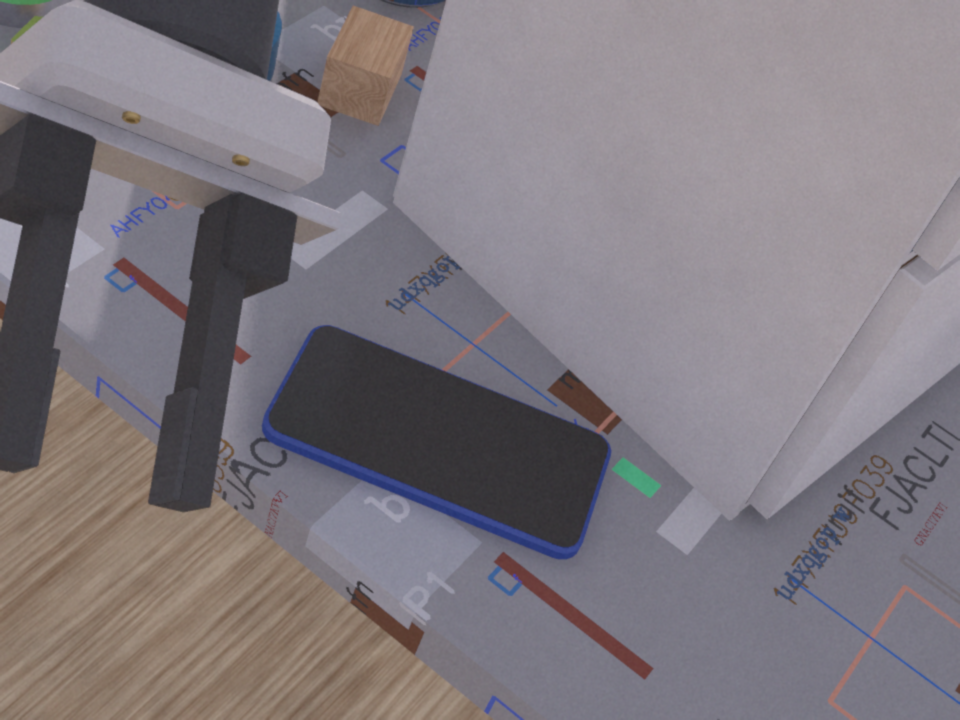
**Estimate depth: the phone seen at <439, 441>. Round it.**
66 cm

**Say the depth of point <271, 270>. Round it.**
43 cm

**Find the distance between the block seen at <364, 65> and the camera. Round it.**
77 cm

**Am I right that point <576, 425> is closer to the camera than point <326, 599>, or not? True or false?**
true

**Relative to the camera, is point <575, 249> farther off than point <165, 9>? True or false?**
true

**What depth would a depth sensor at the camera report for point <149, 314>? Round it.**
67 cm

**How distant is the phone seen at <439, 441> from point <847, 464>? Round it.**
20 cm

